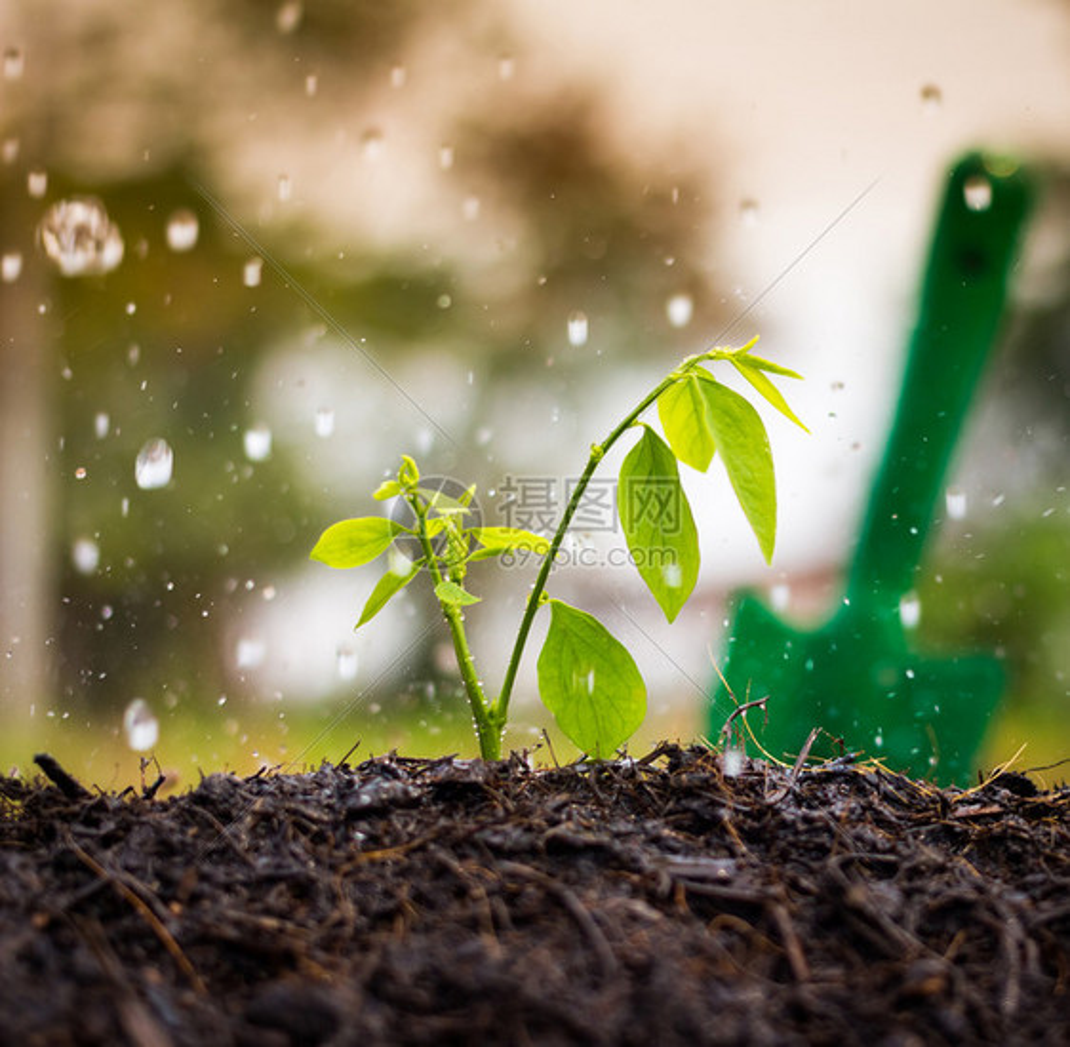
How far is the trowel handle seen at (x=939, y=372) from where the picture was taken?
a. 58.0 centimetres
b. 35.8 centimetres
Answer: b. 35.8 centimetres
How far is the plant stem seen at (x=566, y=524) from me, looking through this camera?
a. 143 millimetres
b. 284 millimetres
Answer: b. 284 millimetres
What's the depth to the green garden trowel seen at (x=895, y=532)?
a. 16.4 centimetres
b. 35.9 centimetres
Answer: b. 35.9 centimetres
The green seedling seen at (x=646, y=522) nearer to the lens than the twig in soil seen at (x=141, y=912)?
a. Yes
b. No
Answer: b. No
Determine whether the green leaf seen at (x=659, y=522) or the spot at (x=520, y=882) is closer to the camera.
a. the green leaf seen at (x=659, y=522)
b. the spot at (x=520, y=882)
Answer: b. the spot at (x=520, y=882)
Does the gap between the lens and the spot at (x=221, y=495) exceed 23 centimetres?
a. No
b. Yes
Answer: b. Yes
